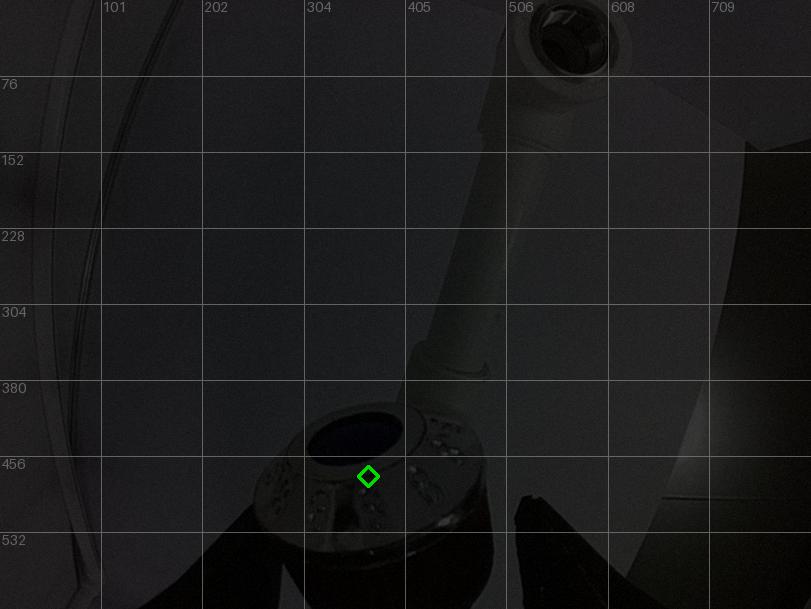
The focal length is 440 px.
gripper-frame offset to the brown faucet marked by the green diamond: Left: 0.3 in / up: 1.3 in / back: 0.5 in.
